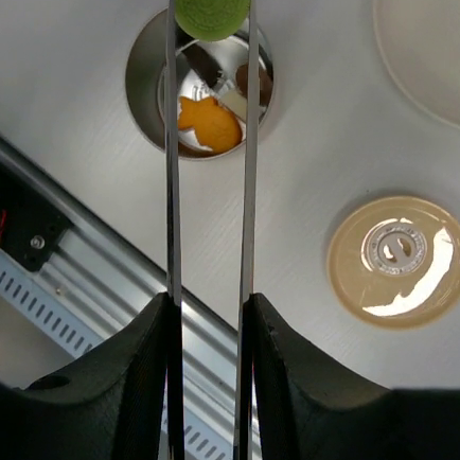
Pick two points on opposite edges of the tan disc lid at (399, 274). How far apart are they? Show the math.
Real span ≈ 11.3 cm
Endpoints: (399, 196), (399, 328)
Apparent span = 328 − 196 = 132 px
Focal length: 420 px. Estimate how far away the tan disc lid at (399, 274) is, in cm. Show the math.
Distance = focal length × real span / apparent span = 420 × 11.3 / 132 = 36.0 cm
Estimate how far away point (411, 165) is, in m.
0.34
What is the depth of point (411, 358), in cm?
36.8
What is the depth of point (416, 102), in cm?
31.2
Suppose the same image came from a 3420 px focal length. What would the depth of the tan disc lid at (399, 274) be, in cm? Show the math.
Distance = focal length × real span / apparent span = 3420 × 11.3 / 132 = 292.8 cm
